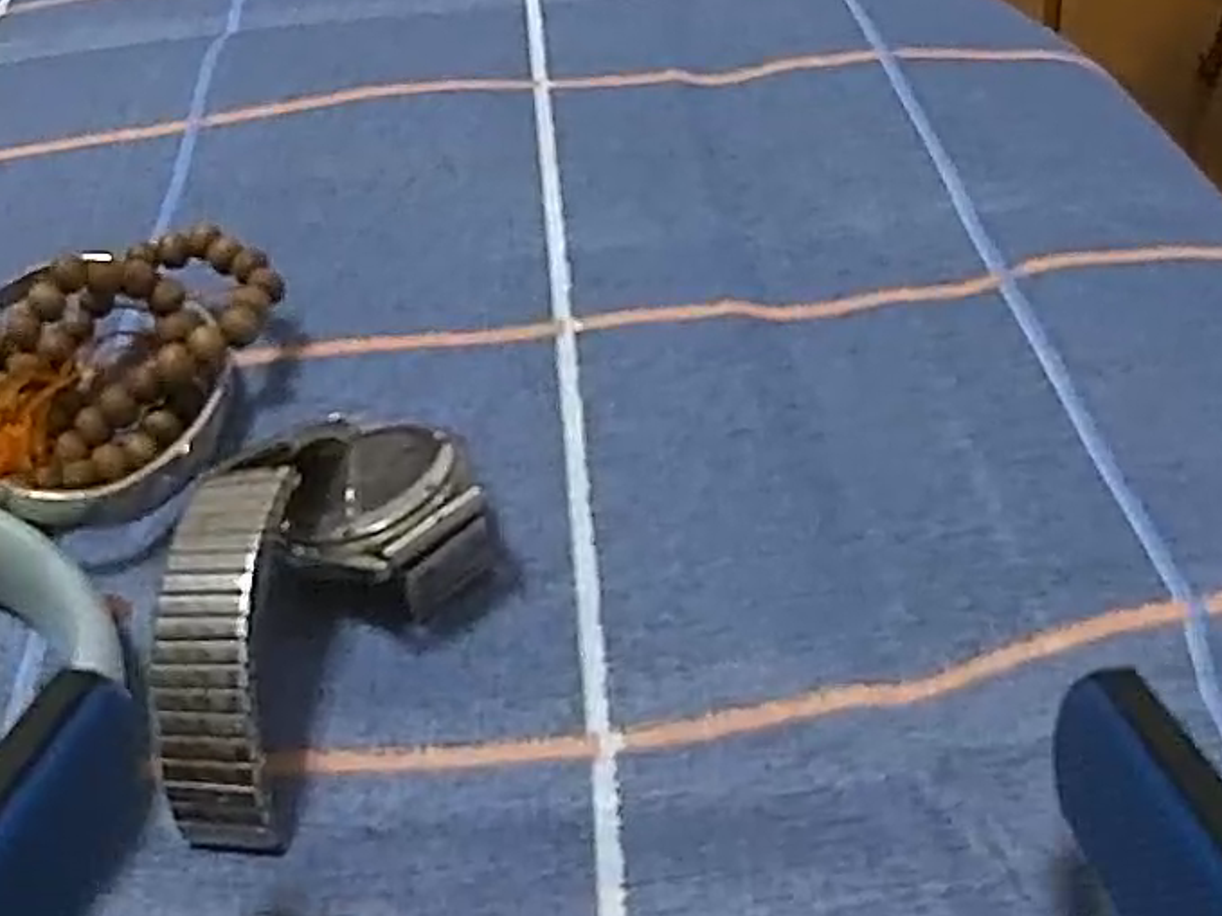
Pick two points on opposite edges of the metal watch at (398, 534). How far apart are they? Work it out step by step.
Physical size ≈ 3.6 cm
Edge pixels: (319, 423), (448, 604)
Size in pixels = √((448 − 319)² + (604 − 423)²) = 222 px
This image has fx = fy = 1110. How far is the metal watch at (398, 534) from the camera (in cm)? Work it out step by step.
Depth = focal length × physical size / size in pixels = 1110 × 3.6 / 222 = 18.0 cm
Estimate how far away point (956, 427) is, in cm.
18.9
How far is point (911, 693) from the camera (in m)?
0.15
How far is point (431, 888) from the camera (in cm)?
13.4
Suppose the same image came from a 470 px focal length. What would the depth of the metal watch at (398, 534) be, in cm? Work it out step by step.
Depth = focal length × physical size / size in pixels = 470 × 3.6 / 222 = 7.6 cm
